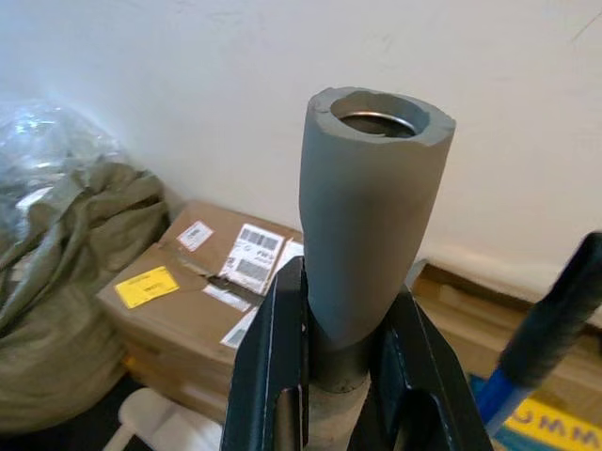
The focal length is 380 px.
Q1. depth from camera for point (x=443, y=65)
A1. 51.2 cm

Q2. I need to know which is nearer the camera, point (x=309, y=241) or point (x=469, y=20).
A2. point (x=309, y=241)

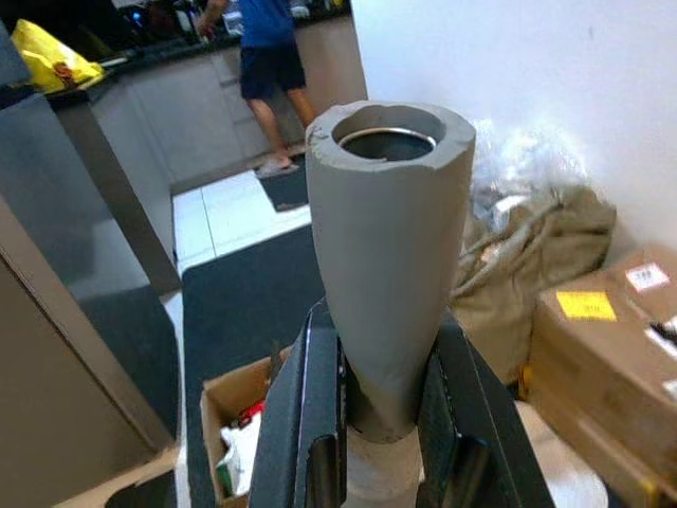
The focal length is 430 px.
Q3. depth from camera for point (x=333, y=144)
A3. 6.5 cm

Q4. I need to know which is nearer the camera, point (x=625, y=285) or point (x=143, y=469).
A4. point (x=625, y=285)

